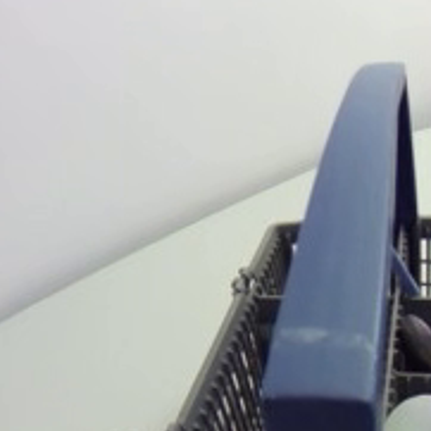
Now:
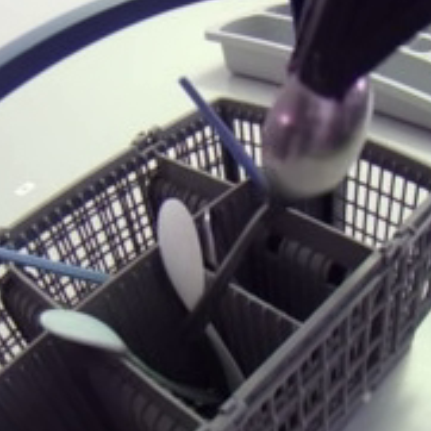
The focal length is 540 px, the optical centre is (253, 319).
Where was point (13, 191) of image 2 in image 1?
hidden
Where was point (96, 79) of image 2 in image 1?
hidden
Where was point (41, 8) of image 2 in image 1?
[285, 105]
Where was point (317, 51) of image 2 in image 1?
moved
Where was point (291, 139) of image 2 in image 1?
moved
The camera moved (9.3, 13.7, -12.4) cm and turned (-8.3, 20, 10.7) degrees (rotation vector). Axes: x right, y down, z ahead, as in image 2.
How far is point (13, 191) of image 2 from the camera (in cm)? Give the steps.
Match in image 1: hidden, so can't triangulate
Depth by eye ≈ 47.4 cm
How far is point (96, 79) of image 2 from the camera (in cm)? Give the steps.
Match in image 1: hidden, so can't triangulate
Depth by eye ≈ 63.1 cm
